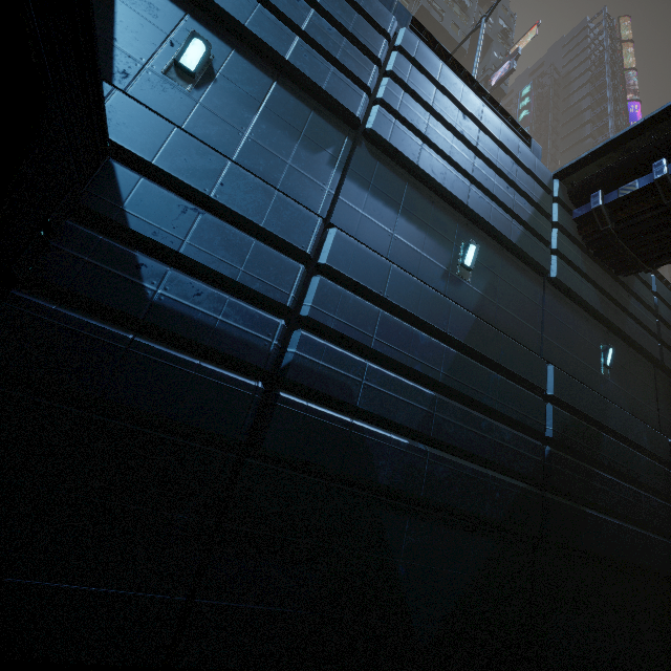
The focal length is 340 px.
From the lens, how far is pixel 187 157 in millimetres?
4473

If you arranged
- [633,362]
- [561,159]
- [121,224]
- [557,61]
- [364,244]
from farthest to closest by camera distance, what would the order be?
[557,61] > [561,159] > [633,362] > [364,244] > [121,224]

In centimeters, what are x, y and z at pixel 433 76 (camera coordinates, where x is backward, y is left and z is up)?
(-783, -229, 606)

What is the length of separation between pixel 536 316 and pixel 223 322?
7.45 m

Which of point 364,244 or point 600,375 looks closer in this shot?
point 364,244

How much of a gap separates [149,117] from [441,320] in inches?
212

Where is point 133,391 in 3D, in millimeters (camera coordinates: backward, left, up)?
(-3619, 2177, -605)

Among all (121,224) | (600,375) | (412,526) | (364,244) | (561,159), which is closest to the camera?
(121,224)

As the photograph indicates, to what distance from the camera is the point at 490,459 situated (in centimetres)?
605

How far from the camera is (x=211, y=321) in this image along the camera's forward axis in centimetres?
417

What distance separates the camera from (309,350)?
4754mm

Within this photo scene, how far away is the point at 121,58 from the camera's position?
179 inches

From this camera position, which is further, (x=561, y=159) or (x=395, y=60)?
(x=561, y=159)

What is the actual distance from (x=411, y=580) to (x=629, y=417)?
7.94 m

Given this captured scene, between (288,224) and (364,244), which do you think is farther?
(364,244)

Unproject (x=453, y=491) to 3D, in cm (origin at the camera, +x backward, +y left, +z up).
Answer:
(-548, -193, -255)

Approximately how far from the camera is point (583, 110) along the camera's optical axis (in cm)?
4841

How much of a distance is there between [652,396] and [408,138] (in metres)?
10.9

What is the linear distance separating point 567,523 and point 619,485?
2438 millimetres

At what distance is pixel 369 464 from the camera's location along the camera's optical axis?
483 cm

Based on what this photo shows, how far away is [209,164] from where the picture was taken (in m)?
4.61

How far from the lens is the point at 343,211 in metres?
5.89

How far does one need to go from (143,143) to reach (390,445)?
5293 millimetres
